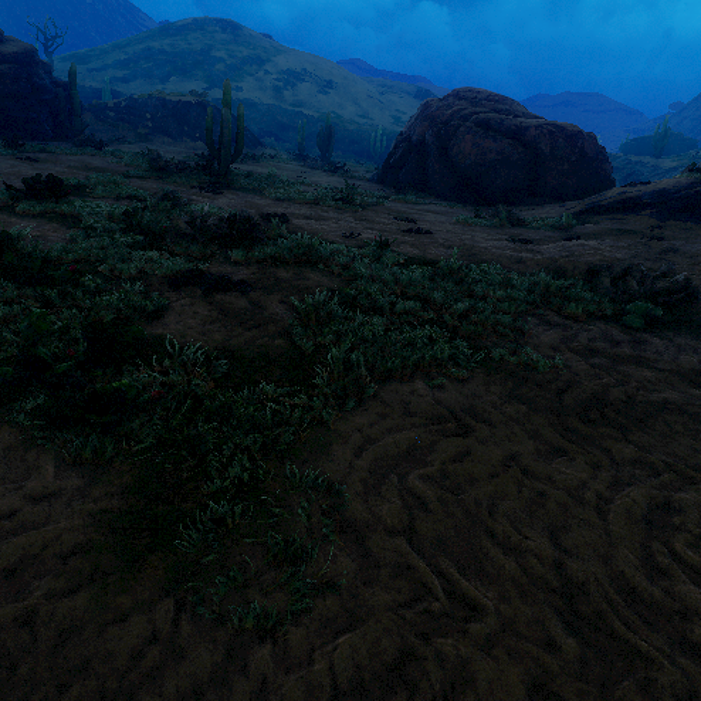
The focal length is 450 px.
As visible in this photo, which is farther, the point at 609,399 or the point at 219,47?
the point at 219,47

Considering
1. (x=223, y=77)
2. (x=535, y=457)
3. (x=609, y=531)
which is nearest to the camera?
(x=609, y=531)

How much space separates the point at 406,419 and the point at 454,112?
19.8 meters

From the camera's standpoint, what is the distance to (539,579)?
2082 millimetres

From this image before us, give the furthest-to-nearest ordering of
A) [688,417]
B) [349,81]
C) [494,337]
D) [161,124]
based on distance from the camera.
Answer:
[349,81] → [161,124] → [494,337] → [688,417]

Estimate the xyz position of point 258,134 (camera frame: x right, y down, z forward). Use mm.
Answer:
(-11676, -27847, 57325)

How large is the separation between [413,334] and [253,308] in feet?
5.67

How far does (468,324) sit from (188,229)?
13.7 feet

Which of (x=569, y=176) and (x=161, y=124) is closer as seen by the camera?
(x=569, y=176)

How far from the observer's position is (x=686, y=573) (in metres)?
2.23

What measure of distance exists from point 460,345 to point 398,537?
244 centimetres

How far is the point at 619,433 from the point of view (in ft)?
10.9

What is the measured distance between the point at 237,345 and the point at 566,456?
2666mm

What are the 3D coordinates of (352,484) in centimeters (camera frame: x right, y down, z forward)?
(1, 72, 250)

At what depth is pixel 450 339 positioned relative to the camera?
4.62 m

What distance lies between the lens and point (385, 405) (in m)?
3.32

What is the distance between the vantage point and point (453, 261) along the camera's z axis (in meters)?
6.85

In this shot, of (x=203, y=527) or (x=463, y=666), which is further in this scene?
(x=203, y=527)

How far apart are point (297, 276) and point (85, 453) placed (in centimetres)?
406

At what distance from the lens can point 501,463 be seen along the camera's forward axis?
2.85m

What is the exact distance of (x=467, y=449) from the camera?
293 cm

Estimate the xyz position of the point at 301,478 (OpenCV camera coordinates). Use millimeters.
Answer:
(-264, 696, 2515)

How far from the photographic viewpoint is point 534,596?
6.59ft
